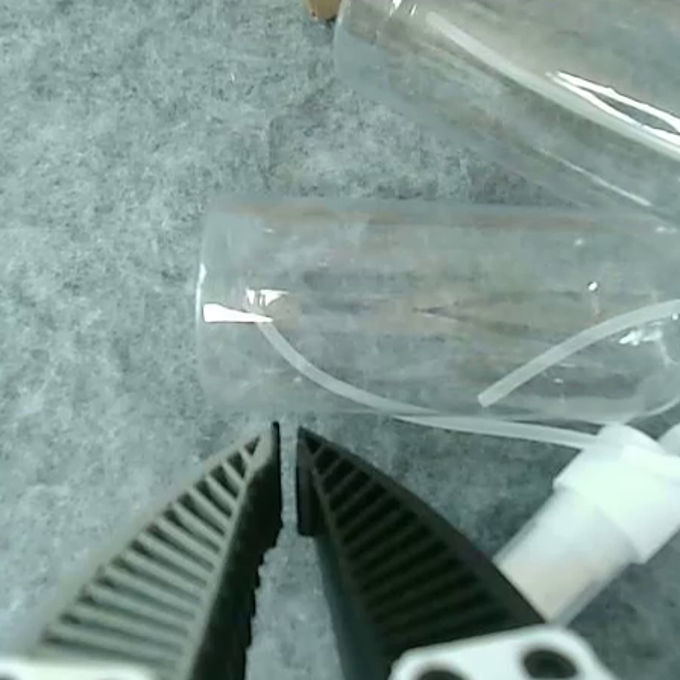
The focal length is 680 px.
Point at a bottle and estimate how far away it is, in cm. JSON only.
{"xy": [355, 304], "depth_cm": 15.2}
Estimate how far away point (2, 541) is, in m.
0.162
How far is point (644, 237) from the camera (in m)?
0.148
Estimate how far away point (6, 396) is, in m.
0.168
